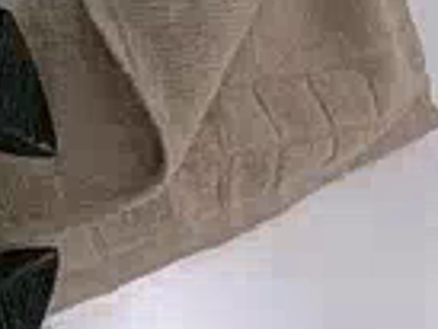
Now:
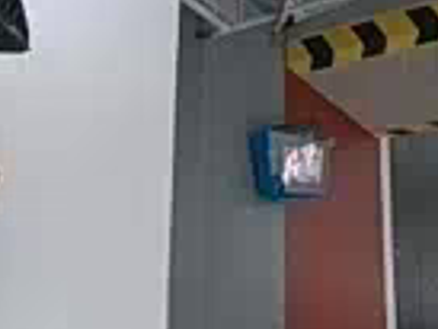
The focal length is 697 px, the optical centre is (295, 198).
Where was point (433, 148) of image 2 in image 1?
out of view
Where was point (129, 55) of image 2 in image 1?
out of view
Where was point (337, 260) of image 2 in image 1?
out of view
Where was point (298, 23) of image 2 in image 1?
out of view
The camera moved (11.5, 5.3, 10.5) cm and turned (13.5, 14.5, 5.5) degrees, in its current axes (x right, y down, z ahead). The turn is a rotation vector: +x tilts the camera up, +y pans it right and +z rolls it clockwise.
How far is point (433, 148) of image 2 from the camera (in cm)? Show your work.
Same point in image 1: out of view, so can't triangulate
Depth by eye ≈ 387.5 cm
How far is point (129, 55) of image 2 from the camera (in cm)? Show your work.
Same point in image 1: out of view, so can't triangulate
Depth by eye ≈ 42.2 cm
